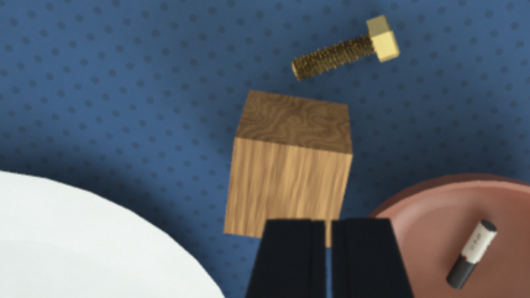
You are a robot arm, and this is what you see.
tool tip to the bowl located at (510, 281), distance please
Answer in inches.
The gap is 10.0 inches.
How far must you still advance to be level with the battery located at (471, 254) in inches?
Approximately 6.4 inches.
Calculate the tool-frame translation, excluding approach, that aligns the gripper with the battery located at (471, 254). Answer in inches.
About 3.2 inches to the right and 5.3 inches down.
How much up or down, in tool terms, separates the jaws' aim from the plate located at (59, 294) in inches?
Just 6.9 inches down.
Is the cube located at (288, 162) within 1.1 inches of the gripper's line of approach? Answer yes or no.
No.
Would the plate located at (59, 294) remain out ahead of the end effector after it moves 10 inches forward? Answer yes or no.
No.
